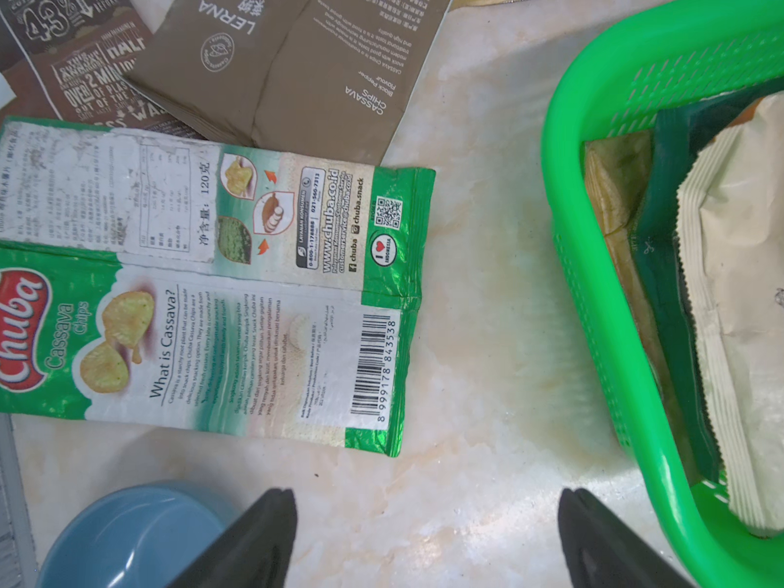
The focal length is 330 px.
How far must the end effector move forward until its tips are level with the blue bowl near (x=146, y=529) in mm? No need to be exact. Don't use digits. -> sixty-six millimetres
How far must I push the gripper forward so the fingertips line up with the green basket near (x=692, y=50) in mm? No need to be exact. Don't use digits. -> one hundred thirty-two millimetres
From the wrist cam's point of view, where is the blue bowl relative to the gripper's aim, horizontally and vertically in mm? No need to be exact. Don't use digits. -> left by one hundred seventy-four millimetres / down by one hundred twenty-six millimetres
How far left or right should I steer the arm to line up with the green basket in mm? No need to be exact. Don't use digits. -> right by one hundred thirty-three millimetres
